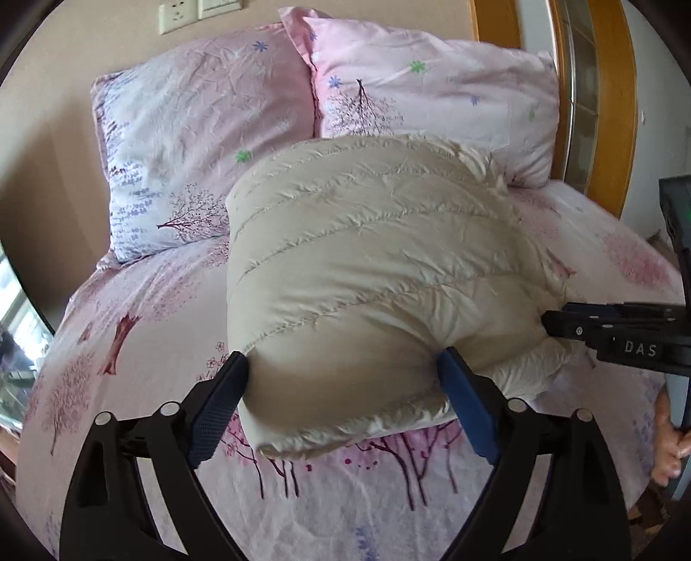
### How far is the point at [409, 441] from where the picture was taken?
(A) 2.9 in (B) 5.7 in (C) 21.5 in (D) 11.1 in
B

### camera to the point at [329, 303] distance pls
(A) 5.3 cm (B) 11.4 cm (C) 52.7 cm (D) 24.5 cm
B

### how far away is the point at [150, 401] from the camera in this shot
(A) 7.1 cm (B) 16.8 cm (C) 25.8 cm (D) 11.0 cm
B

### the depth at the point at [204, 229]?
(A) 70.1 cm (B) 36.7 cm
B

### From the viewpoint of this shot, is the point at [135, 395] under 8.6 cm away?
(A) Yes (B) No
B

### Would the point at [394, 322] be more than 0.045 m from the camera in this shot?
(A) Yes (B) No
A

